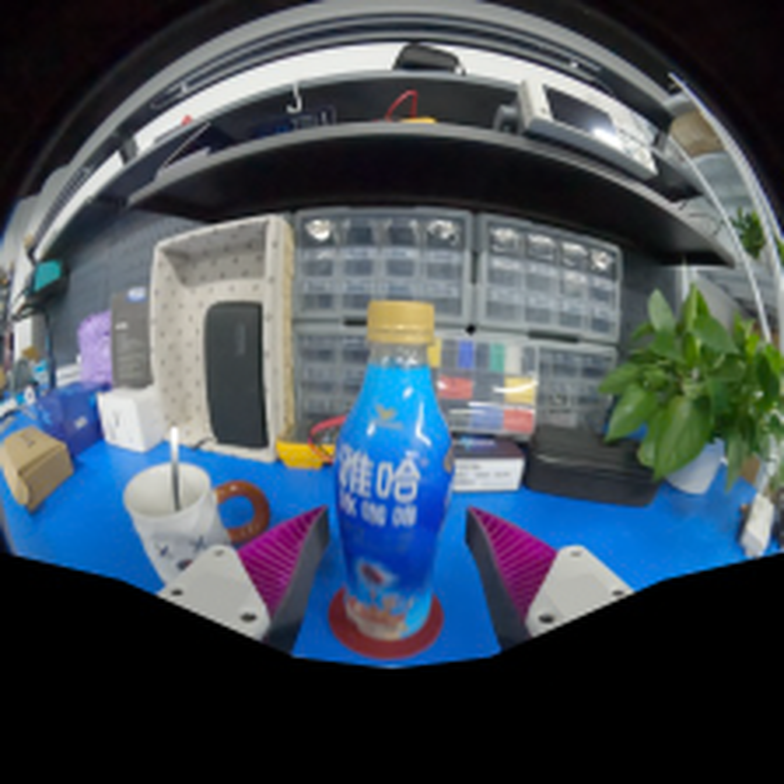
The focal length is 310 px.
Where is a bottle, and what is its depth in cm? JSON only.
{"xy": [393, 470], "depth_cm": 12.2}
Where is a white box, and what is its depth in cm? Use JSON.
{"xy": [134, 421], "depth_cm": 36.6}
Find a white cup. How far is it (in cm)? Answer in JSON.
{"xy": [169, 537], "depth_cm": 14.4}
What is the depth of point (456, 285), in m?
0.43
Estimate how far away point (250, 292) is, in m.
0.43
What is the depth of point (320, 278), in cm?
44.1
